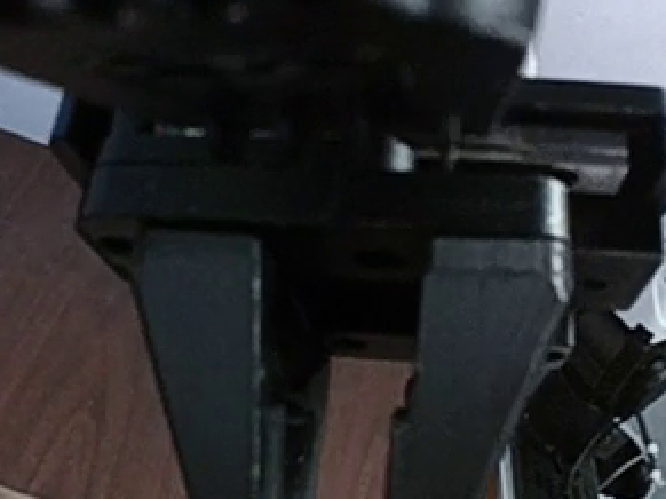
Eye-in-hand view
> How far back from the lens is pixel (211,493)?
104 mm.
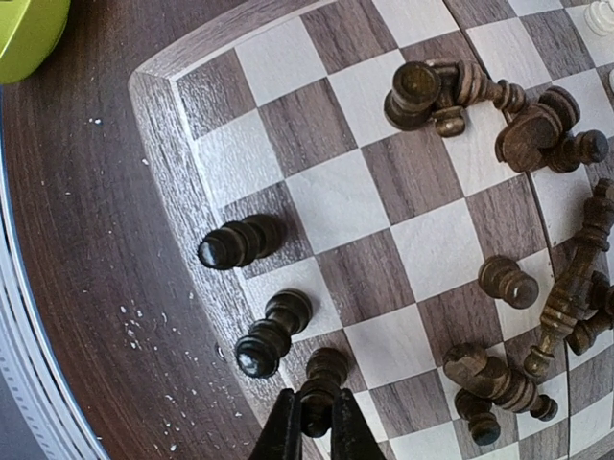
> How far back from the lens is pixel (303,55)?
115 mm.
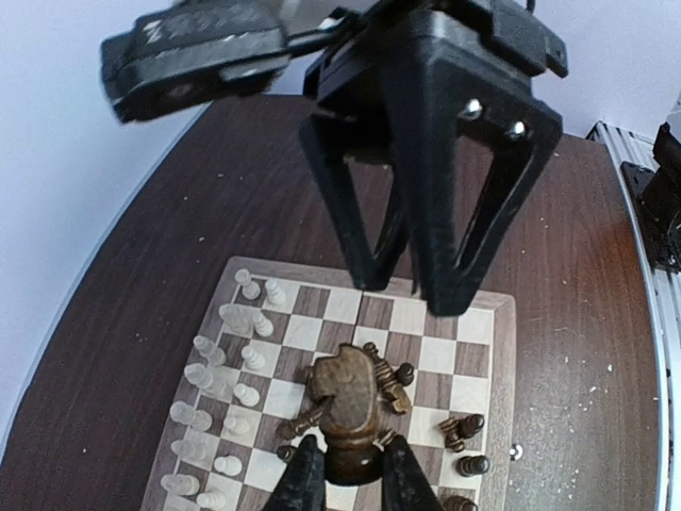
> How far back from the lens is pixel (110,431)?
281 mm.
